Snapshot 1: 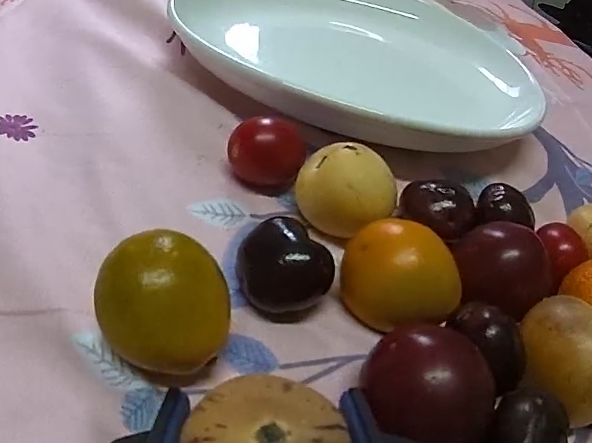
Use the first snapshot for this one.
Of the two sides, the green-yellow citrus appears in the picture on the left.
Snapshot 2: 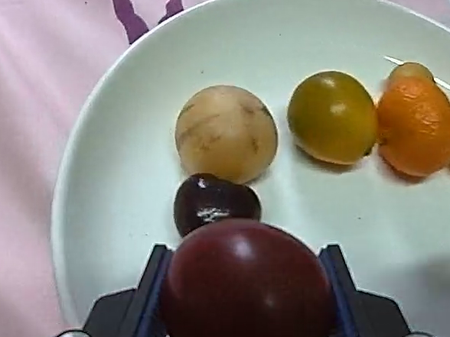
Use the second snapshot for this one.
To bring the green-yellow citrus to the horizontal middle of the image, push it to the left.
